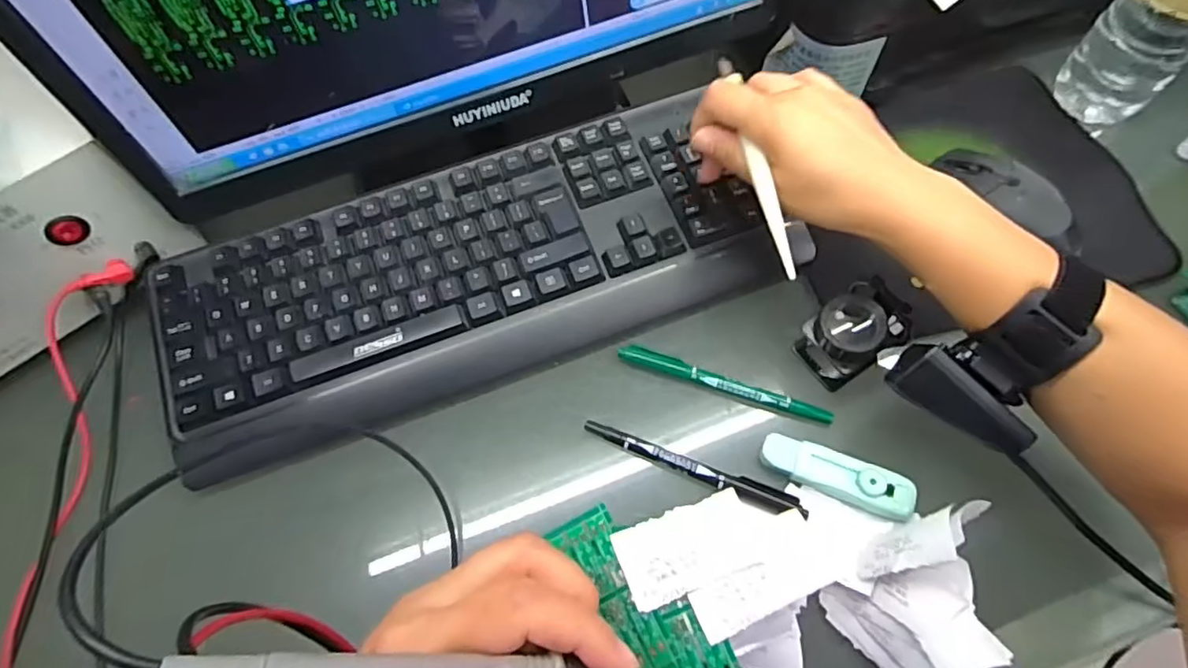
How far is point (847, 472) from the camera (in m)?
0.348
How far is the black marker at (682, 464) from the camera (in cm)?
36.5
